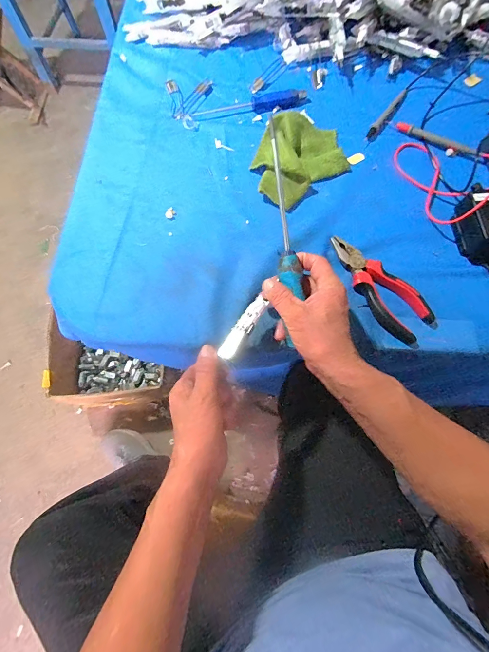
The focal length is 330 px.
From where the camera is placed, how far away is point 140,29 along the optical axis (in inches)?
22.86

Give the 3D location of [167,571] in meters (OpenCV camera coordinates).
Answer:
(-0.062, 0.198, 0.265)

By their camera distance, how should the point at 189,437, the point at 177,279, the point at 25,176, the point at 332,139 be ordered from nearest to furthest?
the point at 189,437, the point at 177,279, the point at 332,139, the point at 25,176

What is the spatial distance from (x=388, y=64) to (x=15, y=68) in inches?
61.34

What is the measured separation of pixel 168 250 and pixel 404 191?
339 millimetres

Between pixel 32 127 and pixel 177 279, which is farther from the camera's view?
pixel 32 127

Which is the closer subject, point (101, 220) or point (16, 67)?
point (101, 220)

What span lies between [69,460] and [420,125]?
1142mm

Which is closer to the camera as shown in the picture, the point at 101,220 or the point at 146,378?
the point at 101,220

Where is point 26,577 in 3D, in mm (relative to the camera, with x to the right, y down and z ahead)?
(-297, 341, 446)

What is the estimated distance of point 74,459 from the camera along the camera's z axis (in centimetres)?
95.4

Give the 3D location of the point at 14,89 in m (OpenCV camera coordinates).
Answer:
(-0.903, -0.928, 1.289)

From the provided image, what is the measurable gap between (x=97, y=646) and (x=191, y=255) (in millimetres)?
388

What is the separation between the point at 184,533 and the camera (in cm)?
27.8

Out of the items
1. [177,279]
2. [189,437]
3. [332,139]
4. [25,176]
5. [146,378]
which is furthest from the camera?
[25,176]

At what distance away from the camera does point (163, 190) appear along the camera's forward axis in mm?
478

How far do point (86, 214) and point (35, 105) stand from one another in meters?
1.350

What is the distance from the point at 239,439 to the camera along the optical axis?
0.971 m

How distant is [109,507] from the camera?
0.541m

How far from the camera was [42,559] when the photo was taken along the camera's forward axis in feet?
1.467

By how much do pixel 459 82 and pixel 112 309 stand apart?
66.0cm

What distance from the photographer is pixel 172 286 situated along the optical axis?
428 mm

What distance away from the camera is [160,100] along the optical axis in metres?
0.534
